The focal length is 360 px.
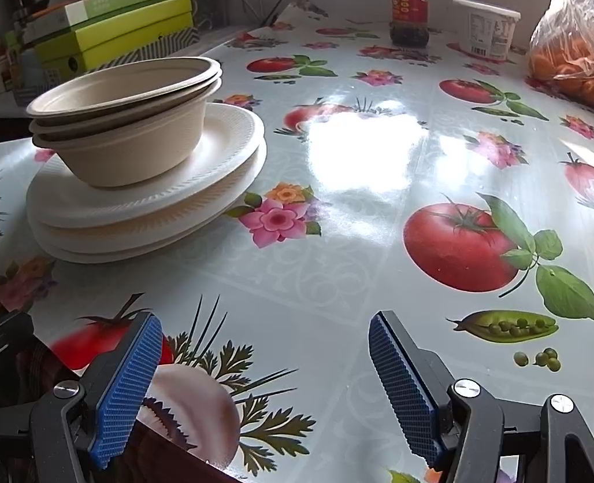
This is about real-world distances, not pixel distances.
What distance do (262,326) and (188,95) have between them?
123 mm

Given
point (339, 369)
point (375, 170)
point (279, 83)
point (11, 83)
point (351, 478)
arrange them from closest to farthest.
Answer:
point (351, 478)
point (339, 369)
point (375, 170)
point (279, 83)
point (11, 83)

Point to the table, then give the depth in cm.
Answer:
(379, 190), 21.6 cm

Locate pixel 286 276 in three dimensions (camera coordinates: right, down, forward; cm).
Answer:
(-0.5, 1.7, 17.1)

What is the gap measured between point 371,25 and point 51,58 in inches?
24.35

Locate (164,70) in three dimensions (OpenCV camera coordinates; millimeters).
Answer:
(-101, -132, 239)

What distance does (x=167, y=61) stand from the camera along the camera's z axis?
0.780 feet

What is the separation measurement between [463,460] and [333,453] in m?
0.066

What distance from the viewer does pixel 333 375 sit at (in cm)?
13.2

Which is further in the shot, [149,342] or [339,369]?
[339,369]

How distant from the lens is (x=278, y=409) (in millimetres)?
123

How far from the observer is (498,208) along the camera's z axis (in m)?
0.198

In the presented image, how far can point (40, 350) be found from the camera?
138mm

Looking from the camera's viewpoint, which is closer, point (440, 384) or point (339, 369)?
point (440, 384)

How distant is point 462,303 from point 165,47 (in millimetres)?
630

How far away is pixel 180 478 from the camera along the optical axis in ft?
0.344

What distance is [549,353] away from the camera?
126mm

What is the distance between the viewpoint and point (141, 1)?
1.621 ft
